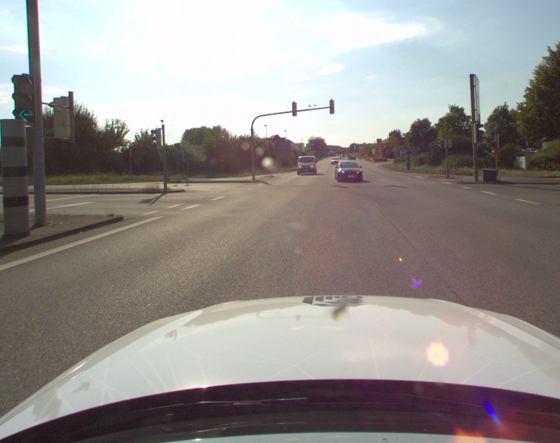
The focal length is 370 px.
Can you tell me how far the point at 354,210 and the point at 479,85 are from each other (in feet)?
51.0

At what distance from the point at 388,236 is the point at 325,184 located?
15664 millimetres

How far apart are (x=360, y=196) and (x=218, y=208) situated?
235 inches

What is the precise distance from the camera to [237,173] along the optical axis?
43.7m

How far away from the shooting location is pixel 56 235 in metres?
8.58

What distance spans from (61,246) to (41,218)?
2633mm

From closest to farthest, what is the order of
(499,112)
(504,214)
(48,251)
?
1. (48,251)
2. (504,214)
3. (499,112)

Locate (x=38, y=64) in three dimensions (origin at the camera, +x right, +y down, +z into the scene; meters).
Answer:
(-5.84, -3.81, 9.32)

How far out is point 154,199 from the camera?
56.4 feet

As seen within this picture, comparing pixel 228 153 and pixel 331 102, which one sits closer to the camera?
pixel 331 102

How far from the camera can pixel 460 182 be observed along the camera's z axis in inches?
794

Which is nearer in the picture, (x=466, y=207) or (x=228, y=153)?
(x=466, y=207)

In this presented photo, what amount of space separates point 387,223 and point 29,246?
7351mm

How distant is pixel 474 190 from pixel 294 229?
1157 centimetres

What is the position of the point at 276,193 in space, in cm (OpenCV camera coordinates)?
(-7, -138, 1797)

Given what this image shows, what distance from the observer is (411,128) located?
64140 millimetres

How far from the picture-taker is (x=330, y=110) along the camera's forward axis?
28868mm

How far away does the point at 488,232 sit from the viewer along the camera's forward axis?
7.21 m

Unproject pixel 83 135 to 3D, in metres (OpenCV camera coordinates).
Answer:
(-24.31, -10.84, 48.66)

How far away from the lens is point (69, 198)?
19.4 m

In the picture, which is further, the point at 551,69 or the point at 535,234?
the point at 551,69

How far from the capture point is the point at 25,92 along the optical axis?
907cm

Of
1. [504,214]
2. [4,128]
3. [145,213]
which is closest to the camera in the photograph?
[4,128]
